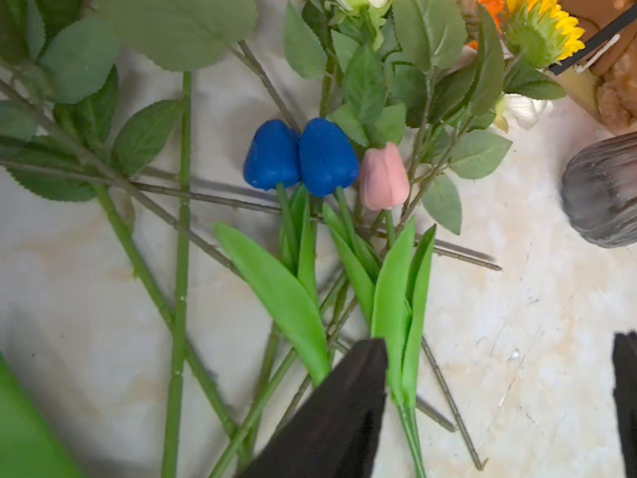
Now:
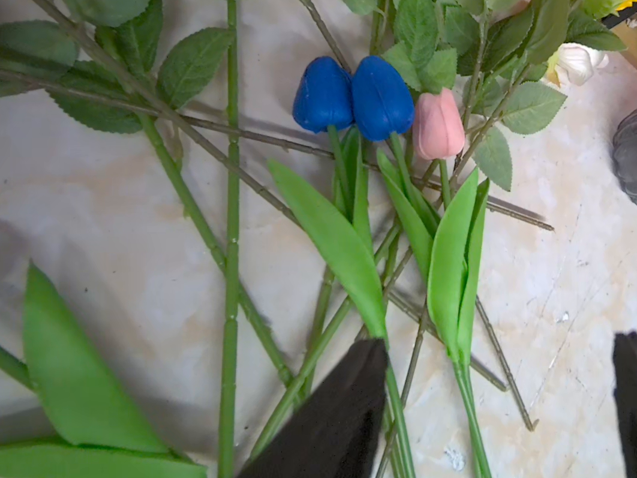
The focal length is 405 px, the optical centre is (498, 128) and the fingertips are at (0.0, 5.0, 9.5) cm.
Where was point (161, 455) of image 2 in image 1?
out of view
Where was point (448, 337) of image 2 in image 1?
[392, 381]
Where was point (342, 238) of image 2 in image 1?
[286, 291]
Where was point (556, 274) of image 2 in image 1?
[506, 312]
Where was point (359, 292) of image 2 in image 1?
[303, 342]
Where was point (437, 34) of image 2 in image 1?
[386, 90]
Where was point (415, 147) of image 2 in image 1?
[363, 199]
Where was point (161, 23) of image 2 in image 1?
[117, 97]
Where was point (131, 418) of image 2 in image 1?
out of view
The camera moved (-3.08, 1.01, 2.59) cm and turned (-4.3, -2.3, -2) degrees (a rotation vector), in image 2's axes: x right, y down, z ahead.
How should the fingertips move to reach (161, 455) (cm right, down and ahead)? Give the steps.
Same point in image 1: out of view, so can't triangulate
Depth by eye ≈ 16.6 cm
Right of the camera ≈ -13.9 cm
Down from the camera ≈ 12.6 cm
From the fingertips = (right, down, depth) − fingertips = (-13.9, 12.6, 16.6) − (0.0, 5.0, 9.5) = (-13.9, 7.6, 7.1) cm
Between the fingers? no
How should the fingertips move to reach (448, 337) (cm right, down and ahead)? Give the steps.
Same point in image 1: (392, 381)
Lens distortion: small
Corrected for the turn = (392, 381) rotated by (4.3, 2.3, 2) degrees = (405, 335)
Disparity in x = 405 − 448 = -43 px
Pixels from centre = 405 − 498 = -93 px
Depth = (focal length × move right − pixels from centre × move ahead) / disparity = (405 × (-3.08) − (-93) × 2.59) / (-43) = (-1247.4 − (-240.87)) / (-43) = -1006.53 / (-43) = 23.4 cm
Right of the camera ≈ -2.9 cm
Down from the camera ≈ 11.4 cm
From the fingertips = (right, down, depth) − fingertips = (-2.9, 11.4, 23.4) − (0.0, 5.0, 9.5) = (-2.9, 6.4, 13.9) cm
Between the fingers? no
